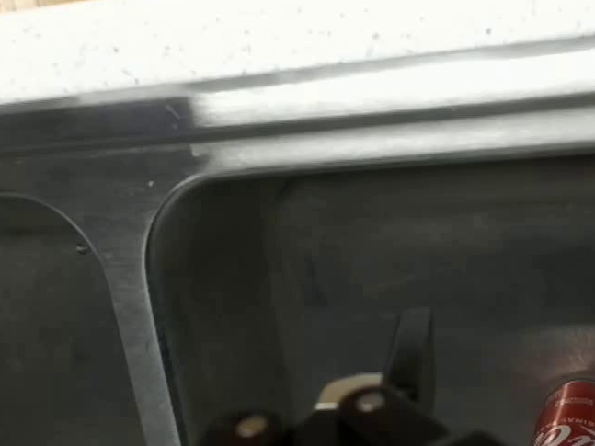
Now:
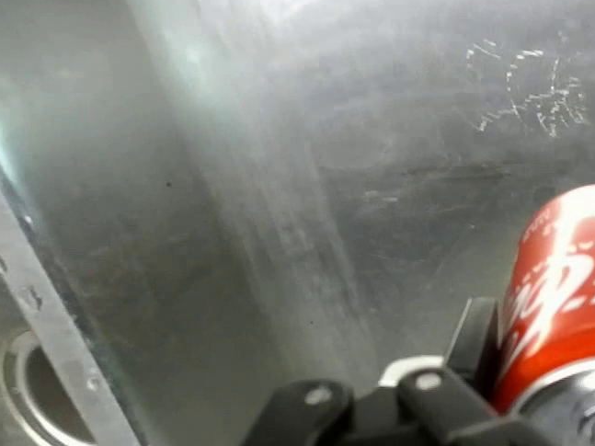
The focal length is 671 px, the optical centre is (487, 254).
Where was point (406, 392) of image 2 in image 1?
on the gripper
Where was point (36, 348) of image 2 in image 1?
out of view
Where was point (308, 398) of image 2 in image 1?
on the gripper
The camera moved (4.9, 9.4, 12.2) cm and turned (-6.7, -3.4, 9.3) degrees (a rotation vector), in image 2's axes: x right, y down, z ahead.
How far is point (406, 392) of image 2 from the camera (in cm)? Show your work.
Match in image 1: it moves with the camera, so can't triangulate
Depth by eye ~ 11.8 cm
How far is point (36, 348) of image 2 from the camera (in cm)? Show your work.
Match in image 1: out of view, so can't triangulate
Depth by eye ~ 46.9 cm
